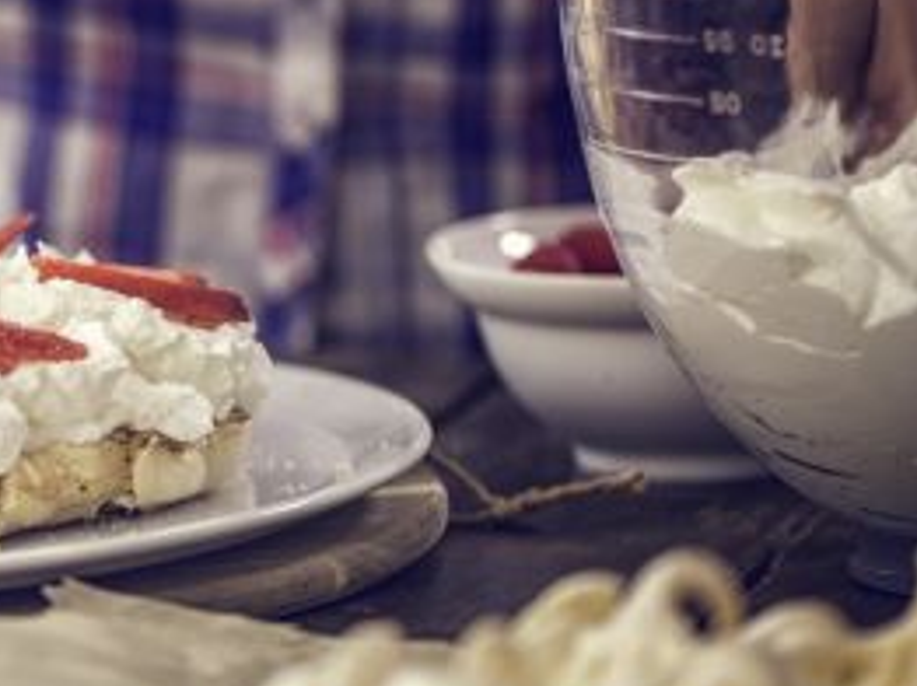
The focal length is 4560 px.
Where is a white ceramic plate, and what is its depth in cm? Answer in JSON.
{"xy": [271, 495], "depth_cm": 112.6}
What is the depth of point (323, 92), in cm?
156.3
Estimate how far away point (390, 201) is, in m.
1.59
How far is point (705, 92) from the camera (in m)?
1.07
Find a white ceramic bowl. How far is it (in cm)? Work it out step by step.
Pixel: (582, 351)
Edges: (449, 225), (719, 481)
Size in the image = √((719 - 449)² + (481 - 225)²) = 372 px
True size ≈ 9.7 cm
Distance = focal length · true size / size in the image = 4560 · 9.7 / 372 = 118.9 cm
